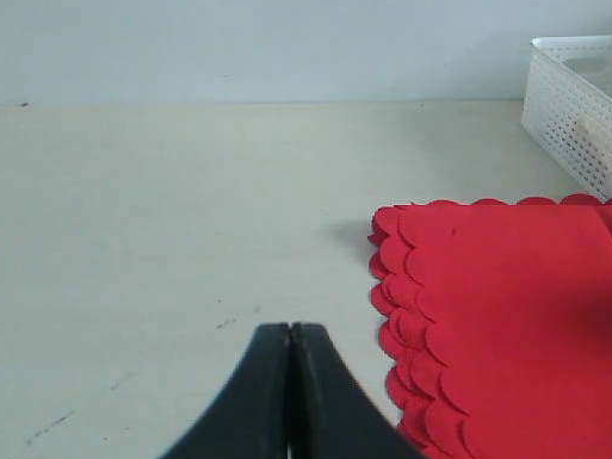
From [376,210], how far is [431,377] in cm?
18.7

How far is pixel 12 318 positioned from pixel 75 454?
123 millimetres

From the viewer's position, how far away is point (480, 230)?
0.461 meters

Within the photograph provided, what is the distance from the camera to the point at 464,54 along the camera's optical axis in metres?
0.668

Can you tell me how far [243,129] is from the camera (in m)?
0.624

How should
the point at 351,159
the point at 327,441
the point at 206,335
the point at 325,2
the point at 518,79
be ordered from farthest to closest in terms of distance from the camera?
the point at 518,79, the point at 325,2, the point at 351,159, the point at 206,335, the point at 327,441

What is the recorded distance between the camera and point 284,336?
0.108 m

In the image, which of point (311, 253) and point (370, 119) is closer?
point (311, 253)

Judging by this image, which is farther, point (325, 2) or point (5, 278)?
point (325, 2)

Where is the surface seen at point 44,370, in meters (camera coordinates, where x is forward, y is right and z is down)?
(0.359, -0.159, 0.086)

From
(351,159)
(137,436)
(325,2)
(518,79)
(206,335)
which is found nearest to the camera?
(137,436)

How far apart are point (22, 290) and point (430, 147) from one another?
15.72 inches

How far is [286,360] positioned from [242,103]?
607 mm

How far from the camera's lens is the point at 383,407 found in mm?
344

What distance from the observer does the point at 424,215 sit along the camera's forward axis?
1.544 feet

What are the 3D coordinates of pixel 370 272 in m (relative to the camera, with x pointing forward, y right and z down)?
(0.440, 0.048, 0.032)

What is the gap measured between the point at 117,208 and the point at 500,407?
33.7 cm

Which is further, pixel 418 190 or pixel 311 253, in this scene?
pixel 418 190

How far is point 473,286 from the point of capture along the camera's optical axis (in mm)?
416

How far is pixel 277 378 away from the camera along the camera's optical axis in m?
0.093

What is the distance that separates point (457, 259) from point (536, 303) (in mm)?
62

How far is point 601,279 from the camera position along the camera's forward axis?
0.420m

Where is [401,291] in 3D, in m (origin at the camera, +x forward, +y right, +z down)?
(0.414, 0.066, 0.043)
